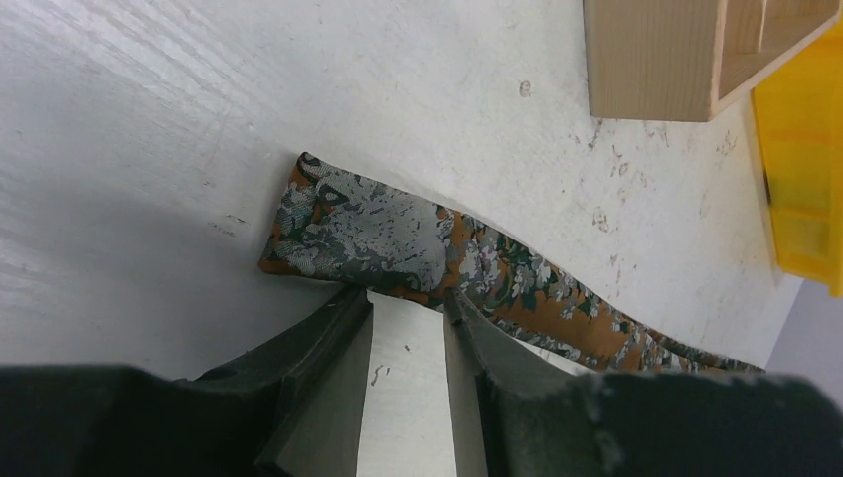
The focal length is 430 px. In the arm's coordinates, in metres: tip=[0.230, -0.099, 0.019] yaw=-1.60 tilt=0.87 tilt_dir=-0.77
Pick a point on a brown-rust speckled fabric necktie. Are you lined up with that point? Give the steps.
Brown-rust speckled fabric necktie: pixel (361, 234)
Going straight down, the gripper lands at: (403, 292)
Error right in the image ≈ -0.015 m
Error up in the image ≈ 0.023 m
Image right, in the arm's axes = (cos(yaw), sin(yaw)) = (cos(-1.60), sin(-1.60)) = (-0.029, -1.000)
Image up, in the arm's axes = (-sin(yaw), cos(yaw)) = (1.000, -0.029)
Move = error right × image right + error up × image up = -0.015 × (-0.029, -1.000) + 0.023 × (1.000, -0.029) = (0.023, 0.014) m
New position = tip + move = (0.230, -0.099) + (0.023, 0.014) = (0.253, -0.085) m
Length of the move = √(0.023² + 0.014²) = 0.027 m
Lined up (within 0.02 m)? 0.027 ≥ 0.02, so no
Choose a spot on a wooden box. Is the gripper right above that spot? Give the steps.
Wooden box: pixel (680, 54)
Going straight down, the gripper lands at: (403, 292)
Error right in the image ≈ 0.110 m
Error up in the image ≈ 0.083 m
Image right, in the arm's axes = (cos(yaw), sin(yaw)) = (cos(-1.60), sin(-1.60)) = (-0.029, -1.000)
Image up, in the arm's axes = (-sin(yaw), cos(yaw)) = (1.000, -0.029)
Move = error right × image right + error up × image up = 0.110 × (-0.029, -1.000) + 0.083 × (1.000, -0.029) = (0.080, -0.112) m
New position = tip + move = (0.230, -0.099) + (0.080, -0.112) = (0.310, -0.211) m
Length of the move = √(0.080² + (-0.112)²) = 0.138 m
Lined up (within 0.02 m)? 0.138 ≥ 0.02, so no
